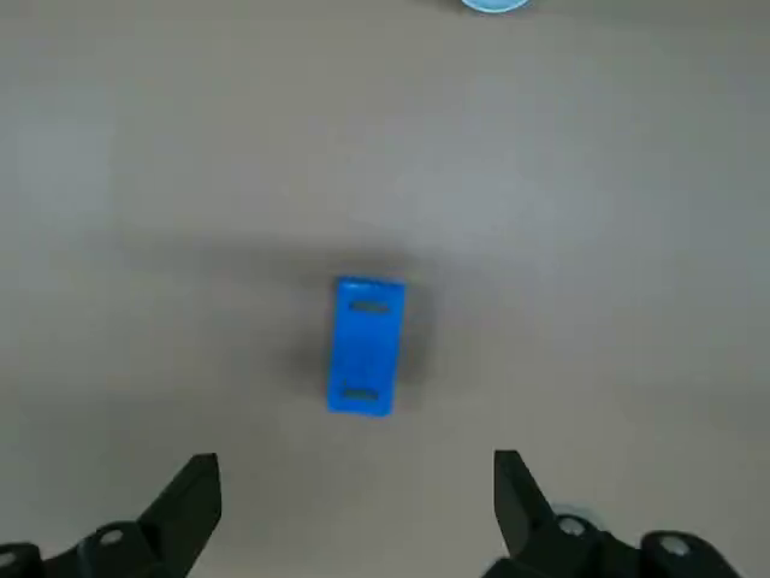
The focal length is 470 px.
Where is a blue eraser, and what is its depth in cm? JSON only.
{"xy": [369, 304], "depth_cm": 36.2}
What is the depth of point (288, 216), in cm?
38.9
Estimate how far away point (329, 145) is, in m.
0.381
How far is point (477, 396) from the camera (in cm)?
40.2
